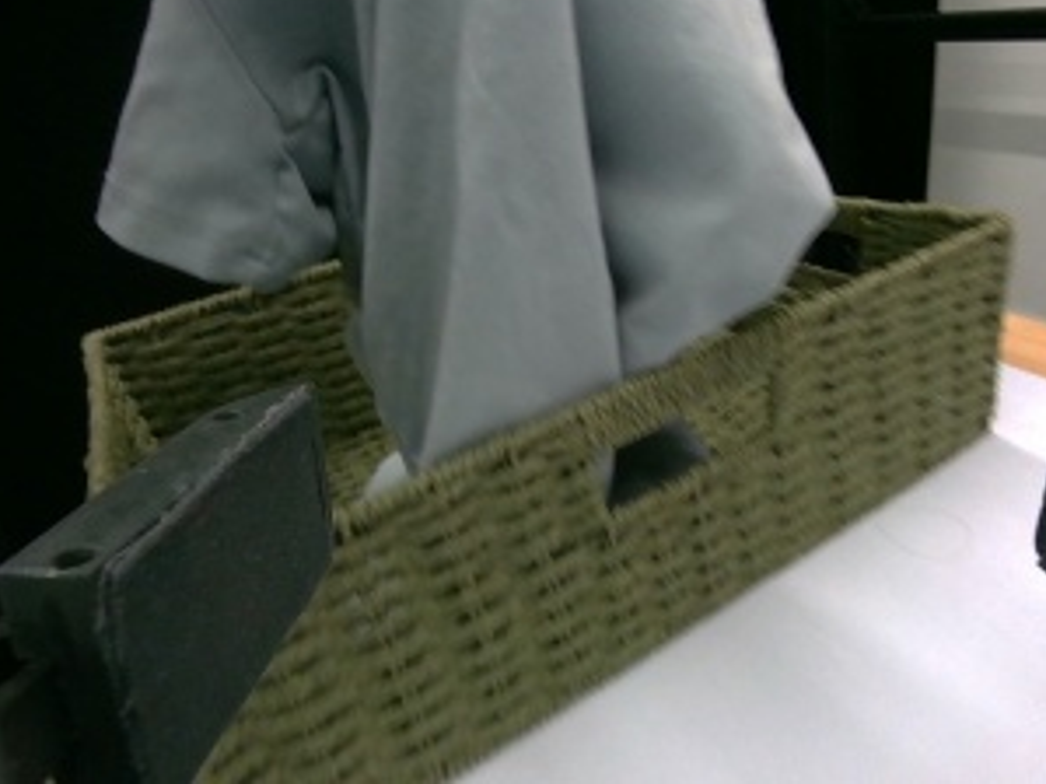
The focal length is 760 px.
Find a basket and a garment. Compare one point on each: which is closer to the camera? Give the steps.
Basket: at (502, 589), depth ≈ 25.4 cm
Garment: at (488, 117), depth ≈ 21.7 cm
Compare the depths: 21.7 < 25.4
Closer to the camera: garment
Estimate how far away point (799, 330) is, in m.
0.293
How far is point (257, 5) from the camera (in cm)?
21.8
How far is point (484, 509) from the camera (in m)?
0.240
